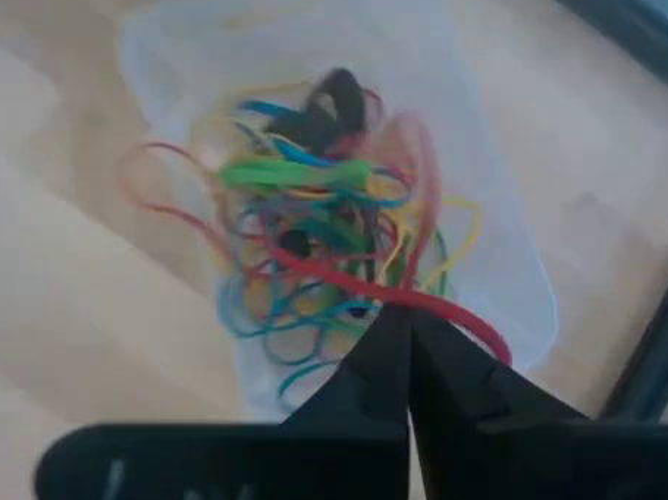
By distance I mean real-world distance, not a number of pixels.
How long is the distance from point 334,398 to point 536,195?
273mm

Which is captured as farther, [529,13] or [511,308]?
[529,13]

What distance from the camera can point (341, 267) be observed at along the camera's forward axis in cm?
25.3

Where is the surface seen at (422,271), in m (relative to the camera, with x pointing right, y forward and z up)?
(0.052, 0.280, -0.013)

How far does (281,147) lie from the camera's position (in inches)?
9.78

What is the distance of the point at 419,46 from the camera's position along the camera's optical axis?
11.78 inches

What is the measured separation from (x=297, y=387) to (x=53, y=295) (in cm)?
14.0

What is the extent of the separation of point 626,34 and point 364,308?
252 millimetres

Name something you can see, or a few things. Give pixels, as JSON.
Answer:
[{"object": "red band", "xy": [383, 295]}]

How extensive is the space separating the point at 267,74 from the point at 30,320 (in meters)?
0.189

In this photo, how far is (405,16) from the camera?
300 millimetres

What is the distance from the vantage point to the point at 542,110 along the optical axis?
0.305 meters

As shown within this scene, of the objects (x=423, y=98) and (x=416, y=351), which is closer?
(x=416, y=351)

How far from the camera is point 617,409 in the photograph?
0.282m

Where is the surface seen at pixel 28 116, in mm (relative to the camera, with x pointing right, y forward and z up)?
(-168, 265, 74)

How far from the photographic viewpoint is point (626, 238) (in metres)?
0.302

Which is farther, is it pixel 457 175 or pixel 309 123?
pixel 457 175

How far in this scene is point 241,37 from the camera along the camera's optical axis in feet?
0.936
